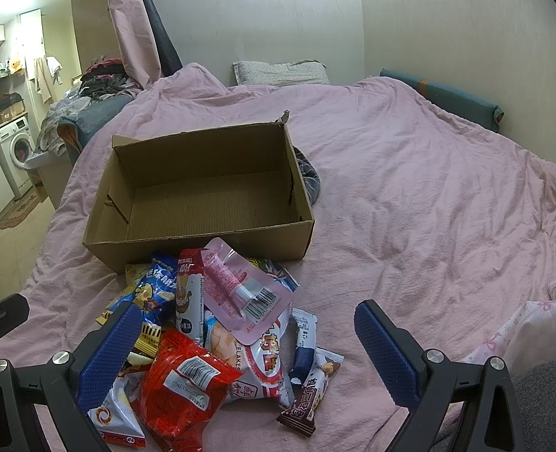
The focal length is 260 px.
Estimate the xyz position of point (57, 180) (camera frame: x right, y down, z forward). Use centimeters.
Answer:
(-86.6, -18.7, 73.3)

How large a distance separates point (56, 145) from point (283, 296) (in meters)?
0.976

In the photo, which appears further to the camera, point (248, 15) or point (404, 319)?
point (248, 15)

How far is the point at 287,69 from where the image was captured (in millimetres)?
1508

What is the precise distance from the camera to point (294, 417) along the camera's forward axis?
15.4 centimetres

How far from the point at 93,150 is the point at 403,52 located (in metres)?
1.649

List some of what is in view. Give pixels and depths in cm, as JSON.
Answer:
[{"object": "pink sachet", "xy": [242, 290], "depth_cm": 22.0}, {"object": "pink bedspread", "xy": [426, 202], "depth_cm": 42.3}, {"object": "empty cardboard box", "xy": [196, 239], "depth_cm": 26.5}, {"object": "red bag", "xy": [182, 390], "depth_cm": 14.5}, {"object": "pillow", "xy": [280, 72], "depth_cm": 148.0}, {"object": "brown bar", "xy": [306, 400], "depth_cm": 16.5}]

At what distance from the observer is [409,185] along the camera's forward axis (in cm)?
47.4

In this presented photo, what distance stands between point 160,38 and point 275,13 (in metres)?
0.827

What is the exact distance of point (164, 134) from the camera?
71.8 cm

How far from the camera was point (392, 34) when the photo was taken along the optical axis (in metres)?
1.184

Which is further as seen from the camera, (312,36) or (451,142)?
(312,36)

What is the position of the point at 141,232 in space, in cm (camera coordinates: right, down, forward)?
(-22.0, 1.0, 37.4)

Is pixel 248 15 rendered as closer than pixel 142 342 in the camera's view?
No

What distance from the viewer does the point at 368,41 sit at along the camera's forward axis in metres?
1.444

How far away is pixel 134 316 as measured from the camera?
0.092 meters

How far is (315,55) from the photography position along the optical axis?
1.534 metres

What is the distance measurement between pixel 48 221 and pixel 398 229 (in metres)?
2.004
